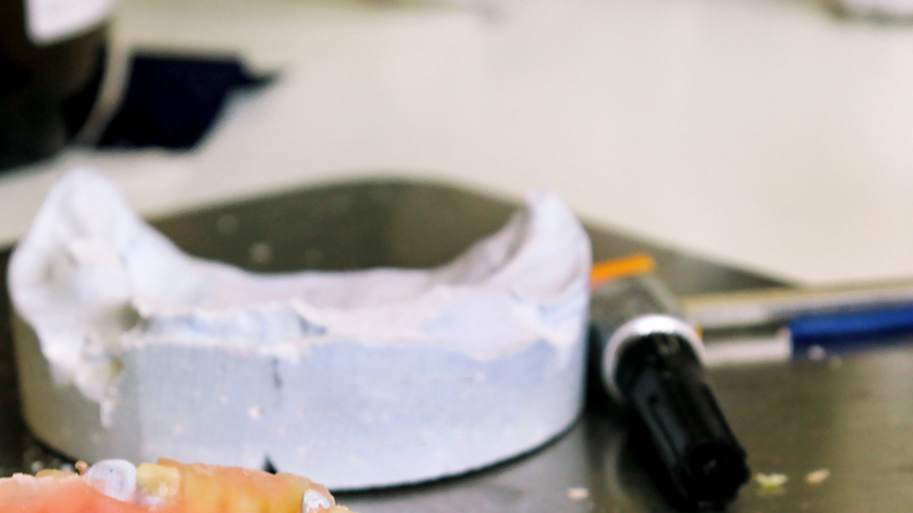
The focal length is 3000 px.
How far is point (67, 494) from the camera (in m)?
0.316
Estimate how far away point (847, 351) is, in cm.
42.4
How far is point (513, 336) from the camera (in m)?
0.377
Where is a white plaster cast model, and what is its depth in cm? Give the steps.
Position in the image: (298, 349)
Edge pixels: (15, 335), (581, 361)
Apparent span = √((581 − 15)² + (361 − 335)²) = 567 px
Actual span ≈ 7.1 cm
Depth = focal length × actual span / apparent span = 3000 × 7.1 / 567 = 37.6 cm
